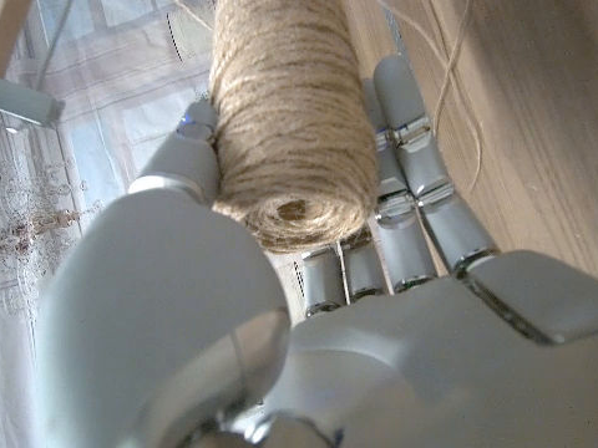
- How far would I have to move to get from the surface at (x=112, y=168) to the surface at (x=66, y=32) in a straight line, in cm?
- The distance is about 31.7 cm.
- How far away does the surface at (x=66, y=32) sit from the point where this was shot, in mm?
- Looks like 648 mm.
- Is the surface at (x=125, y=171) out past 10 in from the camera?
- Yes
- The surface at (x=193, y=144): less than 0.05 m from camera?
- No
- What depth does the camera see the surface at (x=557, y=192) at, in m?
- Somewhere near 0.185 m.
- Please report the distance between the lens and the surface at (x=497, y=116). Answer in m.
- Somewhere near 0.218 m.
